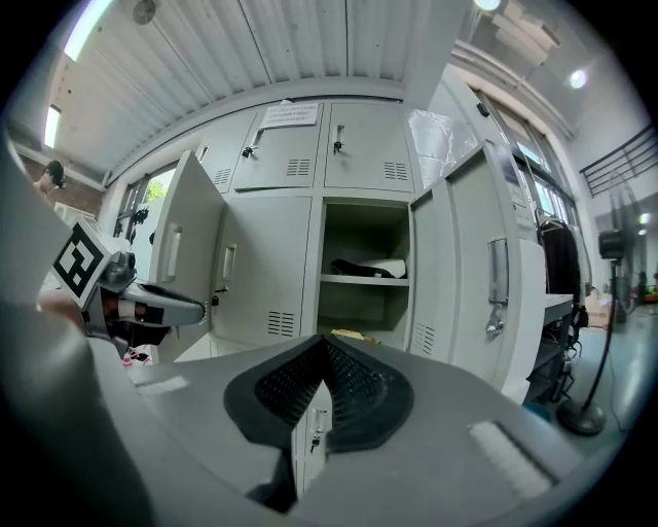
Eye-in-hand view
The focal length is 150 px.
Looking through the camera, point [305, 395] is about 8.0 centimeters away.
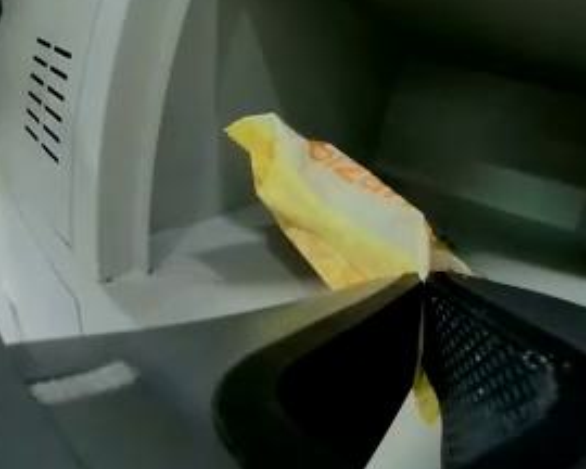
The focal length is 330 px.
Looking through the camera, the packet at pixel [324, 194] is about 13.7 centimeters away.
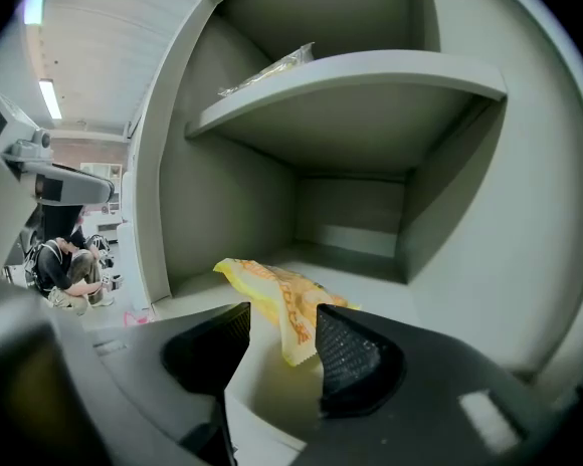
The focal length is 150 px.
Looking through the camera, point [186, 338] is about 4.0 centimeters away.
